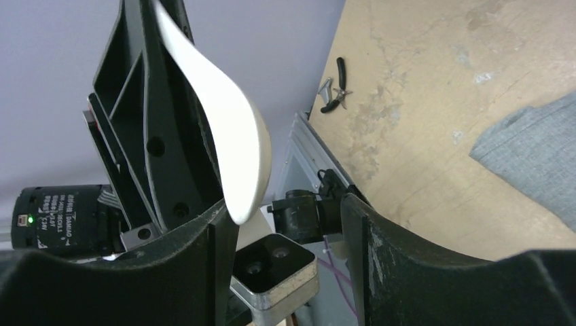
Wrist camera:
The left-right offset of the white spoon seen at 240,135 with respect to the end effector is 0.016 m left.
